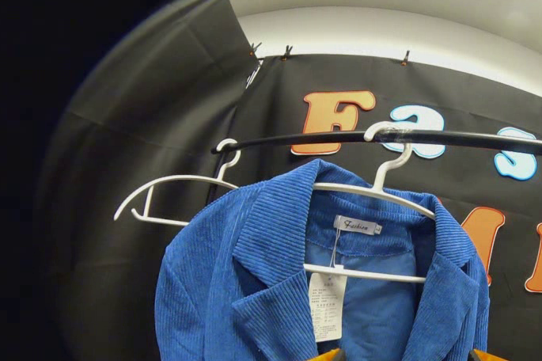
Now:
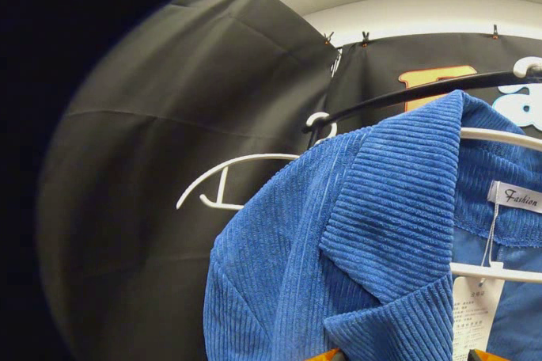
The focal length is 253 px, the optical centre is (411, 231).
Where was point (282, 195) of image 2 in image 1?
[209, 223]
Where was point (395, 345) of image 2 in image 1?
[277, 313]
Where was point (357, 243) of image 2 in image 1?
[254, 253]
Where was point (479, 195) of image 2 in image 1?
[328, 224]
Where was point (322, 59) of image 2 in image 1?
[242, 70]
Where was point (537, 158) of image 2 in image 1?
[370, 199]
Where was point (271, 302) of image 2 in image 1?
[203, 290]
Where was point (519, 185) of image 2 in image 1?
[354, 217]
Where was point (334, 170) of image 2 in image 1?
[241, 210]
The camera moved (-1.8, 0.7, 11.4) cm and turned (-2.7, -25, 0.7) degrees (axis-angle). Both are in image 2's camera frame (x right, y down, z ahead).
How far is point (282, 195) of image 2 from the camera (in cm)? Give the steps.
Match in image 1: (209, 223)
Lens distortion: too large to triangulate
Estimated depth ≈ 13.4 cm
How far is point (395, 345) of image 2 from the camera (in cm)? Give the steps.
Match in image 1: (277, 313)
Lens distortion: too large to triangulate
Estimated depth ≈ 12.2 cm
